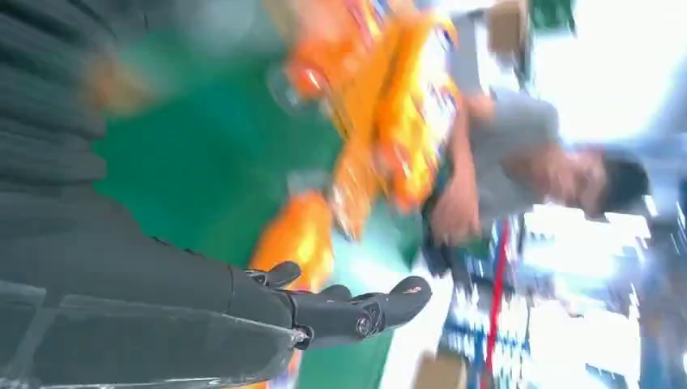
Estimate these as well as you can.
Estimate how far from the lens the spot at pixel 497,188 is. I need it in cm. Roughly 94.5 cm.
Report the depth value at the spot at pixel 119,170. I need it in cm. I'd say 22.5 cm.
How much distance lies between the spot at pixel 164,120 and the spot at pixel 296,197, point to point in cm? Around 17.4 cm, point to point.
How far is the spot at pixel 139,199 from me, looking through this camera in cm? Around 24.0 cm.
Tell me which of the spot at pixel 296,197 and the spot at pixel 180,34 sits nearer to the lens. Closer: the spot at pixel 180,34
